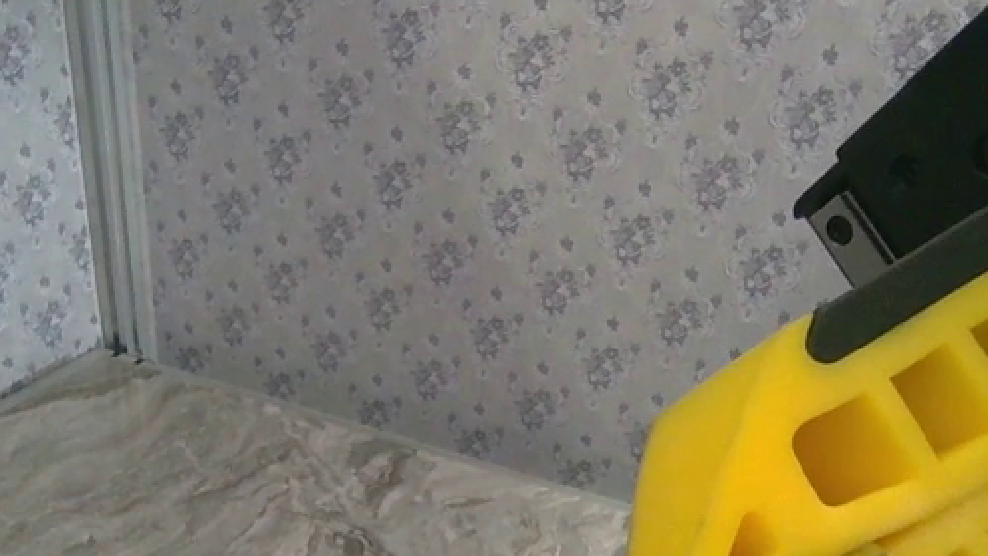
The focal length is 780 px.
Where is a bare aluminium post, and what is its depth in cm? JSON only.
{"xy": [104, 130], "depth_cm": 76.5}
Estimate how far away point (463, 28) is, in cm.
65.7
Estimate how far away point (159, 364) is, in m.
0.908
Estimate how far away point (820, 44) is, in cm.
59.0
